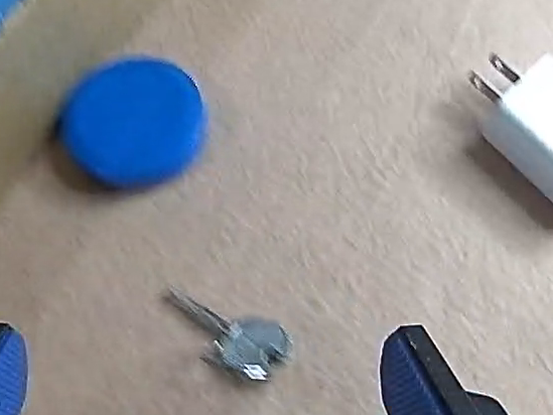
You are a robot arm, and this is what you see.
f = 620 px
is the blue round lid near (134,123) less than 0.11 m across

yes

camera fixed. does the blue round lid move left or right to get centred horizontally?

right

